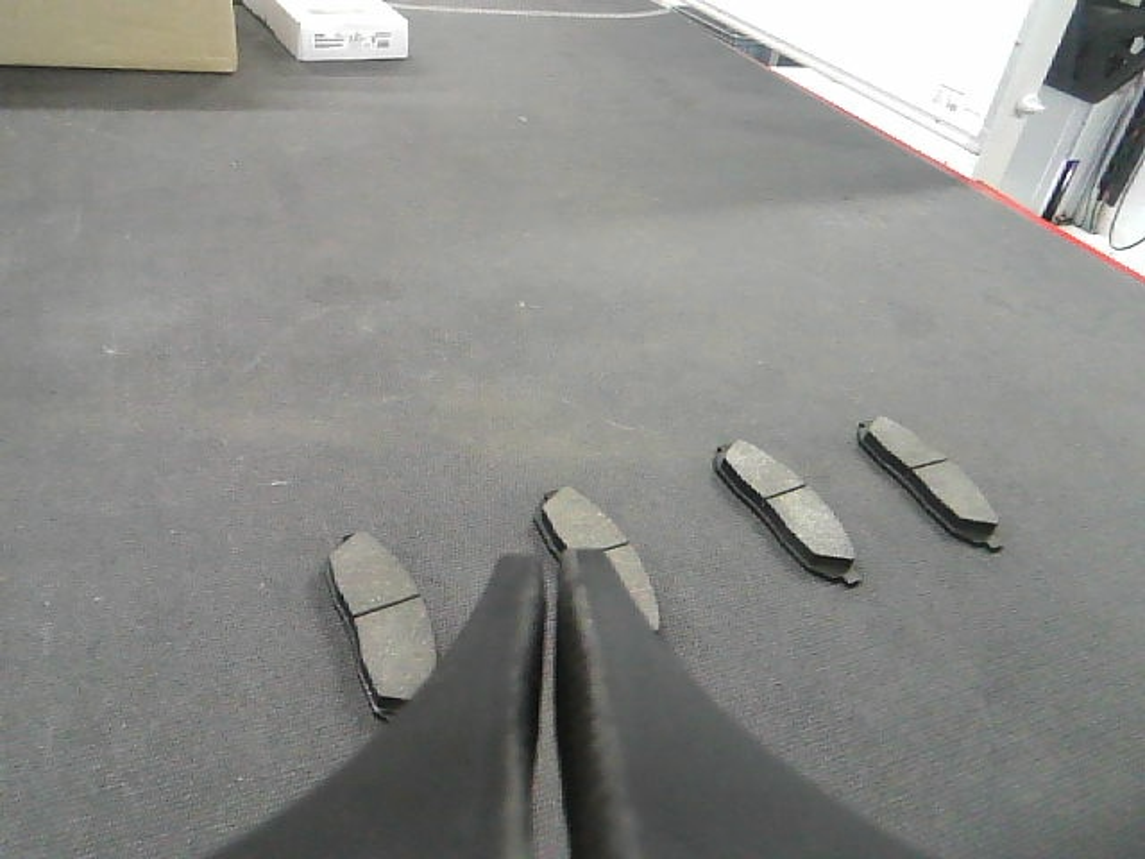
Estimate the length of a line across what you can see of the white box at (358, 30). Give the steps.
Physical size ≈ 17.0 cm
Edges: (271, 30), (407, 30)
Size in the image = 407 − 271 = 136 px
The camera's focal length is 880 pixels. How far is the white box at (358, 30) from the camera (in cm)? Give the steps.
Depth = focal length × physical size ÷ size in the image = 880 × 17.0 ÷ 136 = 110.0 cm
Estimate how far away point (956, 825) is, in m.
0.369
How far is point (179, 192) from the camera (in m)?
0.738
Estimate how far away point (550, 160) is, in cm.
90.8
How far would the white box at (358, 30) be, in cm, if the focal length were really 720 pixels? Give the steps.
Depth = focal length × physical size ÷ size in the image = 720 × 17.0 ÷ 136 = 90.0 cm
